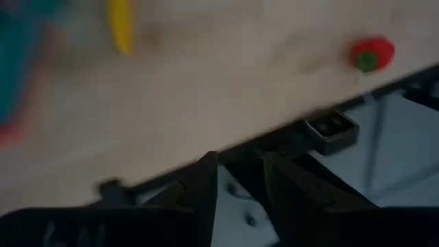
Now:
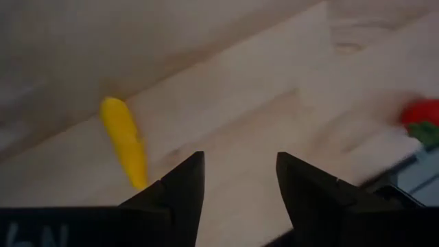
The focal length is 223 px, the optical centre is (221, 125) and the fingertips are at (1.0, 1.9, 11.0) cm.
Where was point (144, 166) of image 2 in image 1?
[131, 35]
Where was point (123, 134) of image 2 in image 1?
out of view
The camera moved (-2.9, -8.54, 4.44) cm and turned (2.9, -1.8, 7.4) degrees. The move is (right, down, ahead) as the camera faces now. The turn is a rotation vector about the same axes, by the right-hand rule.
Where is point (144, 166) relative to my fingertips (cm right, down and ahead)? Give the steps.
Same point in image 1: (131, 35)
Lens distortion: small
Without the rotation = (131, 35) rotated by (-2.9, 1.8, -7.4) degrees = (131, 60)
Shift in y = 60 − 166 = -106 px
Pixels from centre = 60 − 125 = -65 px
Depth = (focal length × move down − pixels from centre × move ahead) / shift = (223 × (-8.54) − (-65) × 4.44) / (-106) = (-1904.42 − (-288.6)) / (-106) = -1615.82 / (-106) = 15.2 cm
Right of the camera = (x − centre x) × depth / focal length = (144 − 221) × 15.2 / 223 = -5.2 cm
Down from the camera = (y − centre y) × depth / focal length = (166 − 125) × 15.2 / 223 = 2.8 cm
Offset = (right, down, depth) − fingertips = (-5.2, 2.8, 15.2) − (1.0, 1.9, 11.0) = (-6.2, 0.9, 4.2) cm
If I closed now, would that point be between the fingertips? no
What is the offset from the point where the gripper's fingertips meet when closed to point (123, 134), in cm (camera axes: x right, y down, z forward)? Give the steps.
Same point in image 1: out of view, so can't triangulate
Depth ≈ 13.0 cm
Right of the camera = (x − centre x) × depth / focal length = (123 − 221) × 13.0 / 223 = -5.7 cm
Down from the camera = (y − centre y) × depth / focal length = (134 − 125) × 13.0 / 223 = 0.5 cm
Offset = (right, down, depth) − fingertips = (-5.7, 0.5, 13.0) − (1.0, 1.9, 11.0) = (-6.7, -1.4, 2.0) cm
If I closed now, would that point be between the fingertips? no
